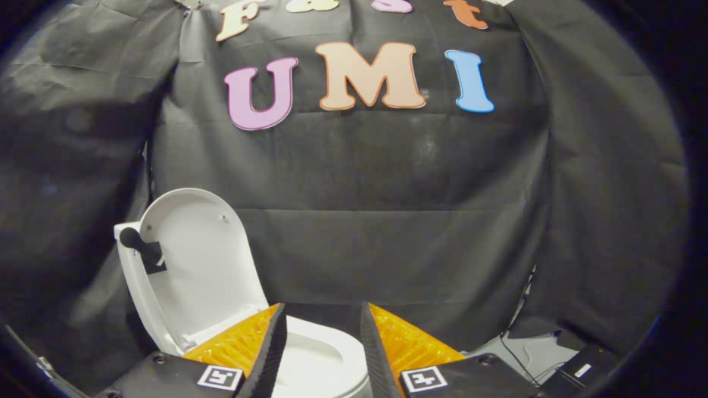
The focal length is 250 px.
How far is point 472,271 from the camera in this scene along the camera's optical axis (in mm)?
745

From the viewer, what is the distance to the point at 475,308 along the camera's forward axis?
2.445ft

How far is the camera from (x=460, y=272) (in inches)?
29.46

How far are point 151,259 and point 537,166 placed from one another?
1163 millimetres

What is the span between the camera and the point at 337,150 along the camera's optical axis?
29.80 inches

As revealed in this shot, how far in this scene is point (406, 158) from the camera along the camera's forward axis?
0.742 m

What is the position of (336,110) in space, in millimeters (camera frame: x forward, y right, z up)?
(740, -50, 324)

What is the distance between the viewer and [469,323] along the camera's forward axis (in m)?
0.747

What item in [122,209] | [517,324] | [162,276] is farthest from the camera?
[517,324]

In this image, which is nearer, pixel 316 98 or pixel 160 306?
pixel 160 306

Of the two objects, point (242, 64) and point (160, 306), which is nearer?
point (160, 306)

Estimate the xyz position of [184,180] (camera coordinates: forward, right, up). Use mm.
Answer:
(802, -655, 93)

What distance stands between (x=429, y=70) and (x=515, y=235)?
0.706 m

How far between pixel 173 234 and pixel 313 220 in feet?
1.405

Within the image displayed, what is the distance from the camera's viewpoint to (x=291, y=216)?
770 millimetres

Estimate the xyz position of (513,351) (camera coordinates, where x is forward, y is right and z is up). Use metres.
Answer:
(0.563, 0.582, -0.592)

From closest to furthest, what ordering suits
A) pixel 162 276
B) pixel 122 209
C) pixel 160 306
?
pixel 160 306 → pixel 162 276 → pixel 122 209

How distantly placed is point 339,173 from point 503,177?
558 mm

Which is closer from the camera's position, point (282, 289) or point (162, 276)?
point (162, 276)

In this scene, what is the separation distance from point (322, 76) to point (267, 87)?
206mm

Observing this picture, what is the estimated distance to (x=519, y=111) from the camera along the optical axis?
2.323ft

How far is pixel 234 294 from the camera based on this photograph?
560 millimetres

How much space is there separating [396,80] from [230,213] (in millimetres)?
682
